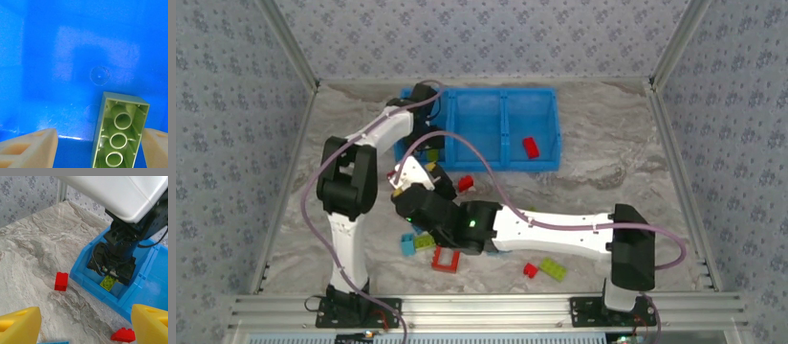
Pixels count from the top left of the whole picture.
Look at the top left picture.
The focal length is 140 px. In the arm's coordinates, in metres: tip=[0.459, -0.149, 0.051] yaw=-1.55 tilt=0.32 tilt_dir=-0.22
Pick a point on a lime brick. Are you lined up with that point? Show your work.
Lime brick: pixel (121, 134)
Spot straight below the gripper: (98, 130)
Gap right in the picture ≈ 0.017 m
Gap up in the picture ≈ -0.004 m
Picture right, in the arm's axes = (cos(yaw), sin(yaw)) = (cos(-1.55), sin(-1.55)) = (0.021, -1.000)
Picture up, in the arm's axes = (-sin(yaw), cos(yaw)) = (1.000, 0.021)
Move = gap right × picture right + gap up × picture up = 0.017 × (0.021, -1.000) + (-0.004) × (1.000, 0.021) = (-0.004, -0.017) m
Target = tip + move = (0.459, -0.149) + (-0.004, -0.017) = (0.455, -0.166) m
Length of the move = √((-0.004)² + (-0.017)²) = 0.017 m
Lined up (within 0.02 m)? 0.017 < 0.02, so yes
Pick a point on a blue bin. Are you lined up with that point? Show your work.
Blue bin: pixel (47, 70)
Spot straight below the gripper: (98, 130)
Gap right in the picture ≈ -0.040 m
Gap up in the picture ≈ 0.044 m
Picture right, in the arm's axes = (cos(yaw), sin(yaw)) = (cos(-1.55), sin(-1.55)) = (0.021, -1.000)
Picture up, in the arm's axes = (-sin(yaw), cos(yaw)) = (1.000, 0.021)
Move = gap right × picture right + gap up × picture up = -0.040 × (0.021, -1.000) + 0.044 × (1.000, 0.021) = (0.043, 0.041) m
Target = tip + move = (0.459, -0.149) + (0.043, 0.041) = (0.502, -0.108) m
Length of the move = √(0.043² + 0.041²) = 0.059 m
Lined up (within 0.02 m)? 0.059 ≥ 0.02, so no
